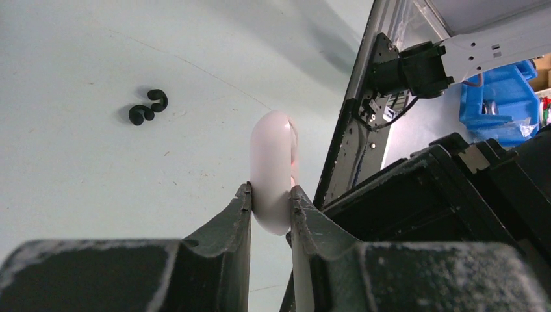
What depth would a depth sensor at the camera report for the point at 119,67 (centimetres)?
31.4
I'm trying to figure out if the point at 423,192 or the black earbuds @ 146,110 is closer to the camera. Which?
point at 423,192
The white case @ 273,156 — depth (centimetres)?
13.8
